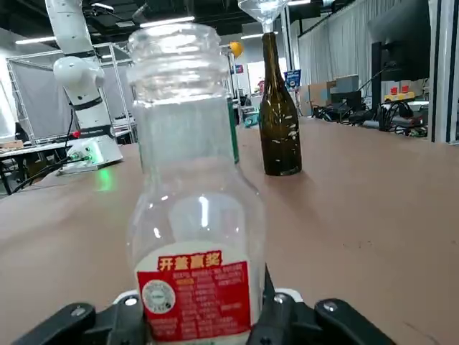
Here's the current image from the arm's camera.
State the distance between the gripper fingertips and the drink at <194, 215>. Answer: 6.8 centimetres
